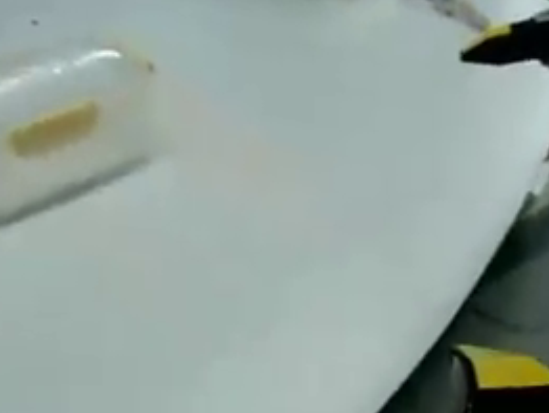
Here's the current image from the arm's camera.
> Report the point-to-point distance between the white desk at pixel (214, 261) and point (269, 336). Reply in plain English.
6.3 centimeters or so.
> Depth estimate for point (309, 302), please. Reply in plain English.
Depth: 27.7 centimeters.
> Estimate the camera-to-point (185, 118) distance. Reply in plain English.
Roughly 39.4 centimeters.
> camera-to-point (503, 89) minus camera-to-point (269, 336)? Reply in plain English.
Roughly 33.3 centimeters farther from the camera.
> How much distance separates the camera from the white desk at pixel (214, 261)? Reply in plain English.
Its depth is about 28.6 centimeters.
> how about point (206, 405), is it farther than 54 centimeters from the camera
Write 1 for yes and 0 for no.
0
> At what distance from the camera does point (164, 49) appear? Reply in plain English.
49.1 centimeters, roughly.
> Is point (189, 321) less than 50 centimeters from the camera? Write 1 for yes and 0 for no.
1
